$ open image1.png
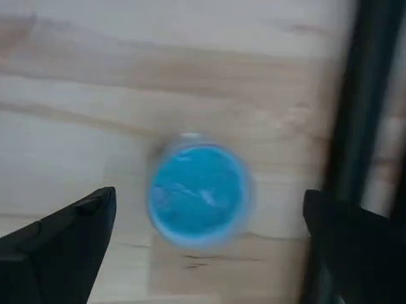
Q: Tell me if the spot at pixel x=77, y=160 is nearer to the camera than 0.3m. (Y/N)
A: Y
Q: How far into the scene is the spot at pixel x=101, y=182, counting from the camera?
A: 0.161m
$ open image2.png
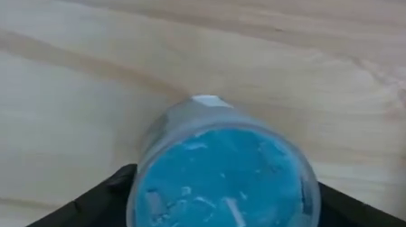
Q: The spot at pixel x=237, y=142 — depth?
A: 0.076m
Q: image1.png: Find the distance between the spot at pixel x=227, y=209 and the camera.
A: 0.145m
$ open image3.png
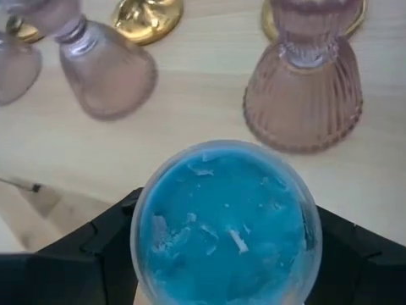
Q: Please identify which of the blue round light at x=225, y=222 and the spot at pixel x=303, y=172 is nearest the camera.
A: The blue round light at x=225, y=222
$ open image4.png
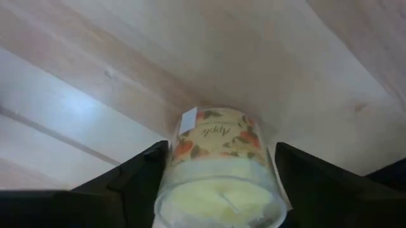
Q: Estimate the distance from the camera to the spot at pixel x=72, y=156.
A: 0.135m
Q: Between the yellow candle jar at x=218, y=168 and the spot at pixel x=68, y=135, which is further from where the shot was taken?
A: The spot at pixel x=68, y=135
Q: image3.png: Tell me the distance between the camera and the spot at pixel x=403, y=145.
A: 0.155m
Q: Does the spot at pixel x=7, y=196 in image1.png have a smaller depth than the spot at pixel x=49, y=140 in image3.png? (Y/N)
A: Y
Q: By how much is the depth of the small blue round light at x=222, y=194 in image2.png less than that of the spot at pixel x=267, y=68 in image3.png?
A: 0.073m
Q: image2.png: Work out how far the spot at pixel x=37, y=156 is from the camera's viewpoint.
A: 0.110m
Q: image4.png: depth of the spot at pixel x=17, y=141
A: 0.127m
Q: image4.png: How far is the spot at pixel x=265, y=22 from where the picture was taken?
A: 0.081m
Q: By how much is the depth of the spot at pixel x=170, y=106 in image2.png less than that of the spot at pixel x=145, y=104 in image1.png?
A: 0.044m
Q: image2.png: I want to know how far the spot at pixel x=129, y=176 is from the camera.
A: 0.091m
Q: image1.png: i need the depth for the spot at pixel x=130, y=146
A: 0.160m
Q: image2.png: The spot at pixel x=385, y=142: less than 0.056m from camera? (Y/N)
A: N
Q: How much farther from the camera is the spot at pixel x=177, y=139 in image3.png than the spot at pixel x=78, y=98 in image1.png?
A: 0.039m
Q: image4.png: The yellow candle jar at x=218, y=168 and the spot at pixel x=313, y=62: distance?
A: 0.061m
